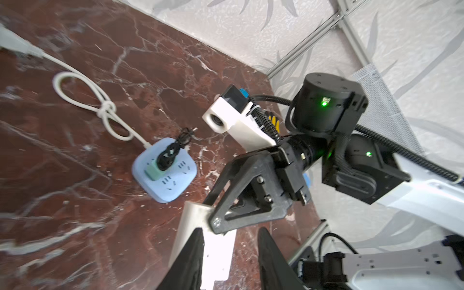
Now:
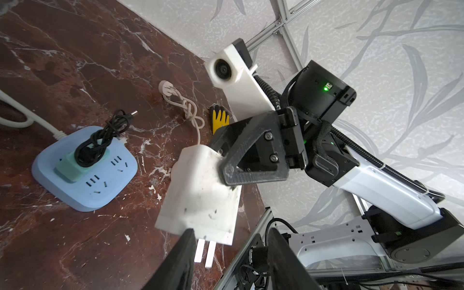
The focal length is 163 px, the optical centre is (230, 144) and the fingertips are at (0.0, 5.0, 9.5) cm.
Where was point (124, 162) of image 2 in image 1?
[187, 166]
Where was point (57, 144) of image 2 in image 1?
[146, 152]
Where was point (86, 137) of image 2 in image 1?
[163, 148]
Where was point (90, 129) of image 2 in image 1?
[166, 140]
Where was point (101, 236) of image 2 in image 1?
[171, 223]
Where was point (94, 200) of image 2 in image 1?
[167, 195]
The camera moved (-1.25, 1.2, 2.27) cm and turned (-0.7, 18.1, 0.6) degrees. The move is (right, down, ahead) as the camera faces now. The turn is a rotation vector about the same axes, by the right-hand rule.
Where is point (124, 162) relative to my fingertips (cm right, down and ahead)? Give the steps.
Same point in image 1: (187, 166)
Lens distortion: small
Without the rotation = (187, 166) rotated by (0.7, -18.1, -0.6) degrees = (125, 168)
Parallax in y = 168 - 162 = 6 px, too small to triangulate
Estimated depth ≈ 26.9 cm
Right of the camera ≈ -17.5 cm
Down from the camera ≈ 2.8 cm
From the fingertips = (right, down, depth) - fingertips = (-17.5, 2.8, 26.9) - (0.0, 5.0, 9.5) = (-17.5, -2.2, 17.4) cm
If I closed now, would that point be between the fingertips? no
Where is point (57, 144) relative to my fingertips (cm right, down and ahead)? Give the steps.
Same point in image 1: (146, 152)
Lens distortion: small
Without the rotation = (146, 152) rotated by (0.7, -18.1, -0.6) degrees = (65, 153)
Parallax in y = 153 - 144 = 9 px, too small to triangulate
Estimated depth ≈ 20.8 cm
Right of the camera = (x - centre x) × depth / focal length = (57 - 230) × 20.8 / 163 = -22.1 cm
Down from the camera = (y - centre y) × depth / focal length = (144 - 144) × 20.8 / 163 = 0.0 cm
From the fingertips = (right, down, depth) - fingertips = (-22.1, 0.0, 20.8) - (0.0, 5.0, 9.5) = (-22.1, -5.0, 11.3) cm
If I closed now, would that point be between the fingertips? no
